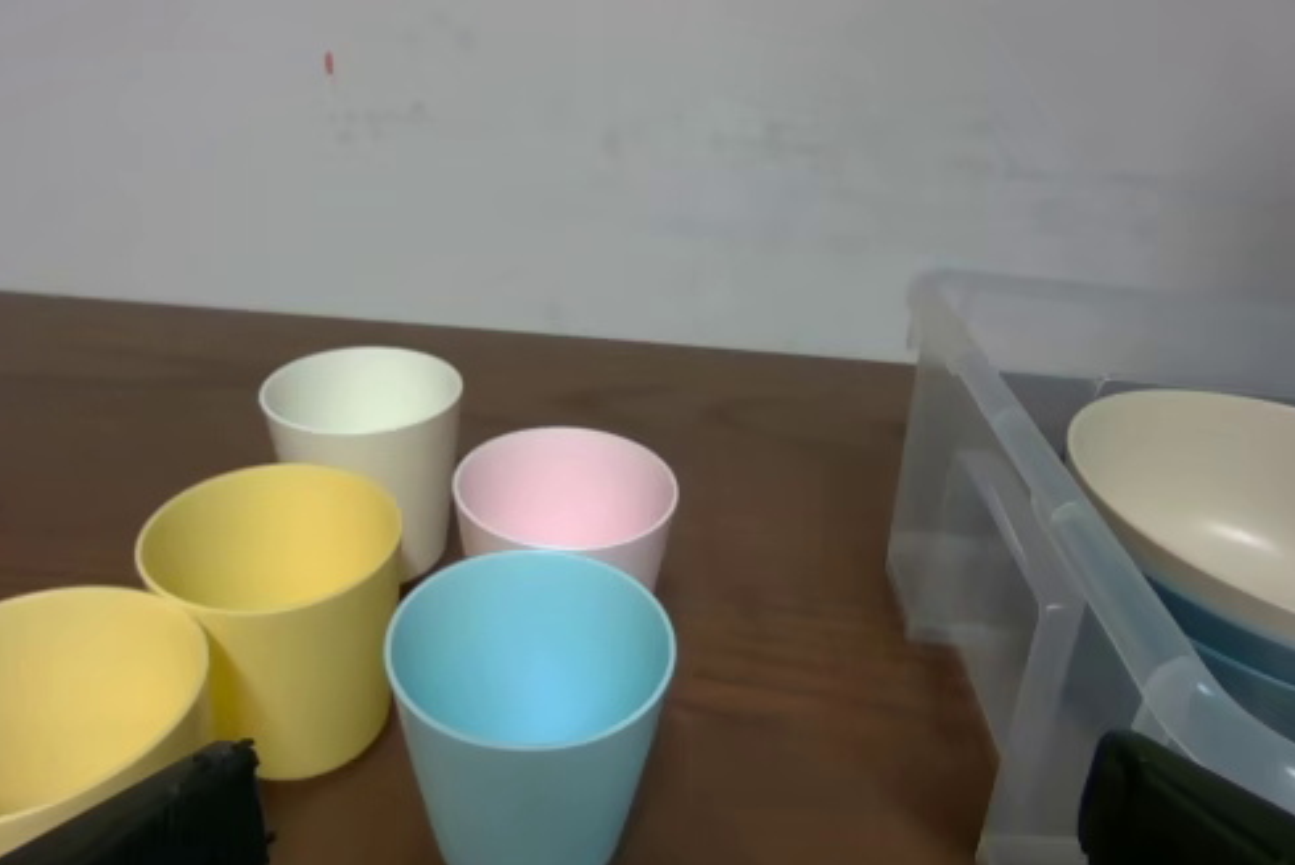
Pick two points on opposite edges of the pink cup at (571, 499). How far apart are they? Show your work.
True size: about 7.6 cm
Endpoints: (456, 479), (669, 516)
Apparent size = sqrt((669 - 456)^2 + (516 - 479)^2) = 216 px
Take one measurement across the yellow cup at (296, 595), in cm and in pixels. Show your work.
True size: about 10.1 cm
Endpoints: (236, 471), (369, 742)
Apparent size = sqrt((369 - 236)^2 + (742 - 471)^2) = 302 px
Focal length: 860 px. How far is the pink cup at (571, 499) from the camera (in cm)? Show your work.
Depth = focal length * true size / apparent size = 860 * 7.6 / 216 = 30.3 cm
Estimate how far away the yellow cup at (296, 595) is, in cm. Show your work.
Depth = focal length * true size / apparent size = 860 * 10.1 / 302 = 28.8 cm
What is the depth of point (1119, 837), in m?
0.080
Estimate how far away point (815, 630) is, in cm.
36.9
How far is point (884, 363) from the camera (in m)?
0.617
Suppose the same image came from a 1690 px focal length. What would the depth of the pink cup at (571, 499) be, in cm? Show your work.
Depth = focal length * true size / apparent size = 1690 * 7.6 / 216 = 59.5 cm
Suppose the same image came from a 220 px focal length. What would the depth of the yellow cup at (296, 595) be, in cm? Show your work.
Depth = focal length * true size / apparent size = 220 * 10.1 / 302 = 7.4 cm
